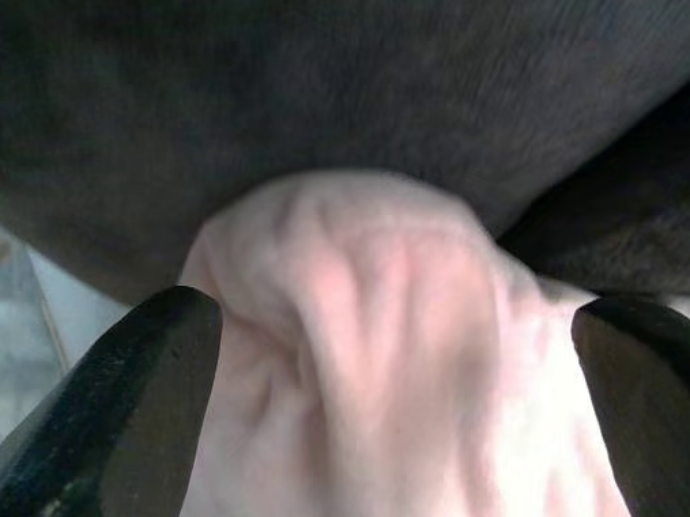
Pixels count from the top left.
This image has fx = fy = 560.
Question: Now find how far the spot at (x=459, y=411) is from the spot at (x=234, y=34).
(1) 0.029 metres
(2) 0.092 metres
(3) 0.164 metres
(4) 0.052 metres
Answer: 2

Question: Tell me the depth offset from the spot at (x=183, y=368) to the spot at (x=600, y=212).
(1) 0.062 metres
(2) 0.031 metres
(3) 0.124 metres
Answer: 3

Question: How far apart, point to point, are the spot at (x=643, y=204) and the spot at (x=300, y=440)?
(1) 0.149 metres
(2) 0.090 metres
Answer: 1

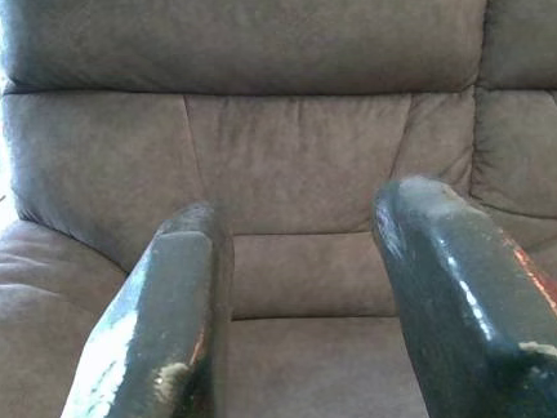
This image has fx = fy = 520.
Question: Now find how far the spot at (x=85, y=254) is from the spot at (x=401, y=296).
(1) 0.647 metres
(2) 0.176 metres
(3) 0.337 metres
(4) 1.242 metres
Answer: 1

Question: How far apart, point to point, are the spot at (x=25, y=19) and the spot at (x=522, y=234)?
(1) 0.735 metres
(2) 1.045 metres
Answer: 1

